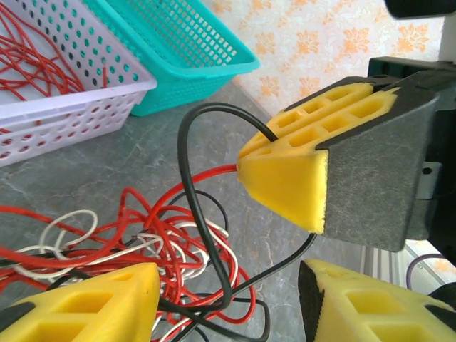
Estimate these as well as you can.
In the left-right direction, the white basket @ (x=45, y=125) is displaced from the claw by 14.3 centimetres to the left.
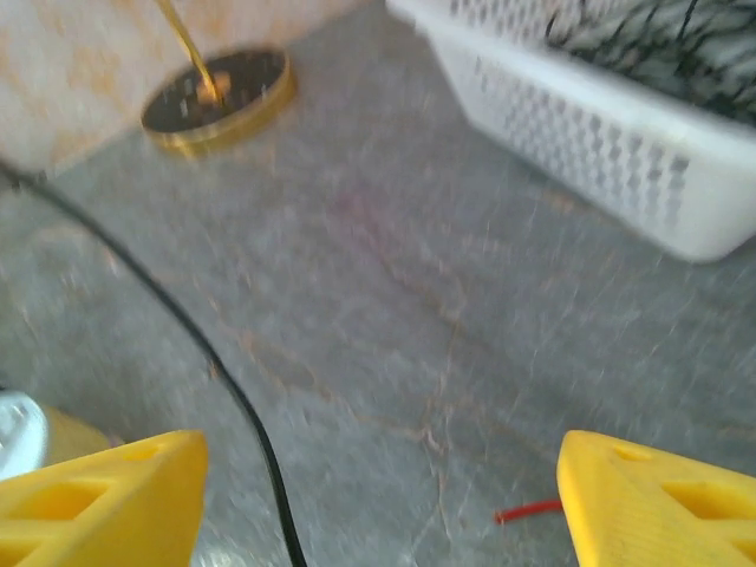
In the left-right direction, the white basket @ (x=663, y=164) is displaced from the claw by 11.4 centimetres to the right.
